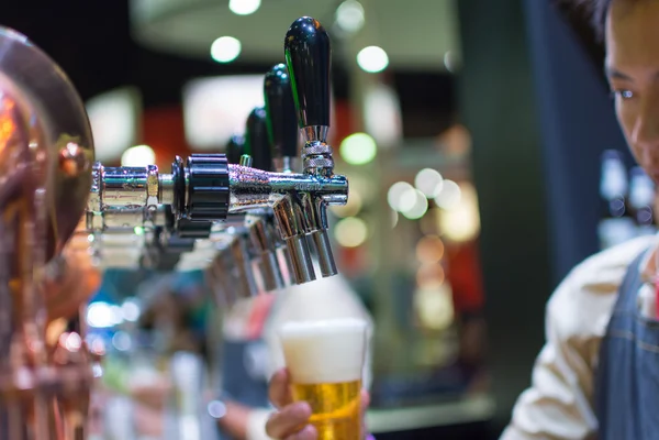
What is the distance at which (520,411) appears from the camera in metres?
1.59

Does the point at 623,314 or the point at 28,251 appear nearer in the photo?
the point at 28,251

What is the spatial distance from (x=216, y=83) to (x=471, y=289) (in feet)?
12.5

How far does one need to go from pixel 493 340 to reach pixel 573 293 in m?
1.86

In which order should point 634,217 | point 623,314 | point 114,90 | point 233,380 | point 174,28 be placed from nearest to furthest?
point 623,314 < point 634,217 < point 233,380 < point 174,28 < point 114,90

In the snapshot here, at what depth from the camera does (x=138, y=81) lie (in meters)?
8.68

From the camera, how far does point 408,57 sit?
737 centimetres

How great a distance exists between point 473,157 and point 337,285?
89 centimetres

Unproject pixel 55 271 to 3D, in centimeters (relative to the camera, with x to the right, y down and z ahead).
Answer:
(-45, 8, 127)

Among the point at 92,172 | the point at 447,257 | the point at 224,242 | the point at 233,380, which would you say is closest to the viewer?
the point at 92,172

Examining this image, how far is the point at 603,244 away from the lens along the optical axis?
286 cm

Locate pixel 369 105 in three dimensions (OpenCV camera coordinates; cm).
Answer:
(34, -98, 662)

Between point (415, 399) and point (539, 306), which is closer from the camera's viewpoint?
point (539, 306)

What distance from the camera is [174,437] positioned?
254 cm

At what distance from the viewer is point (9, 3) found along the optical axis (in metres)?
4.23

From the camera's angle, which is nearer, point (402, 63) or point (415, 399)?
point (415, 399)

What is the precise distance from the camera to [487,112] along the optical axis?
134 inches

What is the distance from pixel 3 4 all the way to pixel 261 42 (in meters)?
1.42

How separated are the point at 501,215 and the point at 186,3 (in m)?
1.98

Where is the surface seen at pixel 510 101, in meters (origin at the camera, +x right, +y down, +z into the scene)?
(0.75, -0.49, 3.23)

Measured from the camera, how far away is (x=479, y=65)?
138 inches

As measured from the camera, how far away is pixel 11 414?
542mm

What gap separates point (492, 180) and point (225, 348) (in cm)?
147
